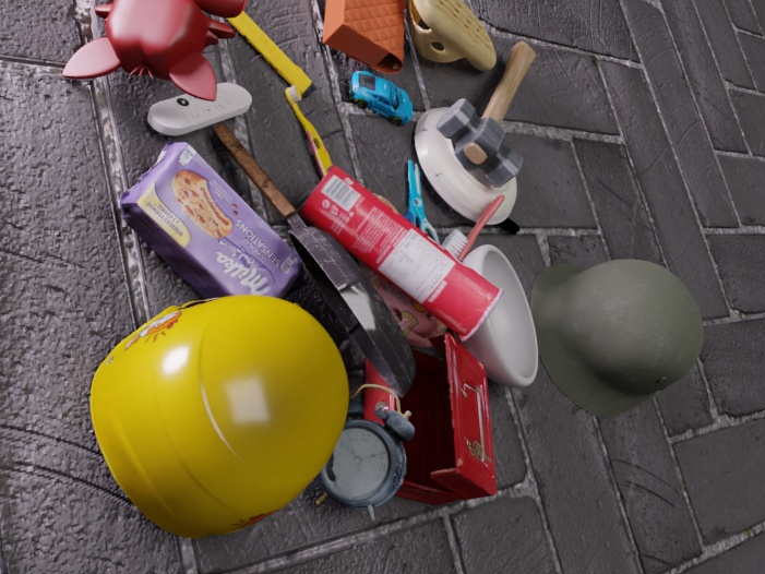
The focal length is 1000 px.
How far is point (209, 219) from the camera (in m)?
0.966
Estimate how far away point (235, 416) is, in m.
0.805
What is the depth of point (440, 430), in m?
1.031
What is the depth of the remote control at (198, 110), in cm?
106.8
